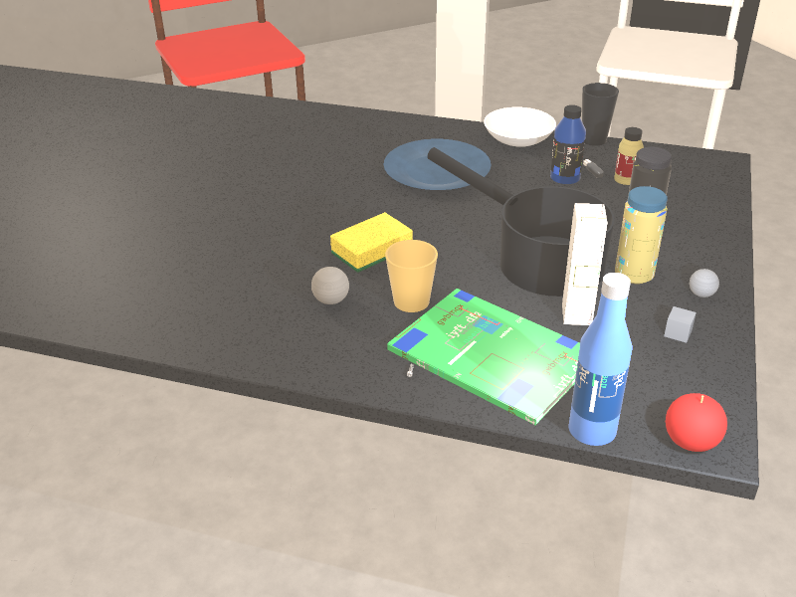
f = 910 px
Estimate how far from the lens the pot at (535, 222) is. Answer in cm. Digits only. 149
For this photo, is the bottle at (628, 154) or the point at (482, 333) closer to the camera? point at (482, 333)
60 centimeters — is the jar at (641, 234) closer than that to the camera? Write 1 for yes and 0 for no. 0
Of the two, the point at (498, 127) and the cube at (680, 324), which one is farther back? point at (498, 127)
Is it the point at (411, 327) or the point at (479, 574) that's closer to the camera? point at (411, 327)
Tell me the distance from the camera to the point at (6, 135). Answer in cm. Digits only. 183
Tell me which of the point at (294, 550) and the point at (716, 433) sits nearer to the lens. point at (716, 433)
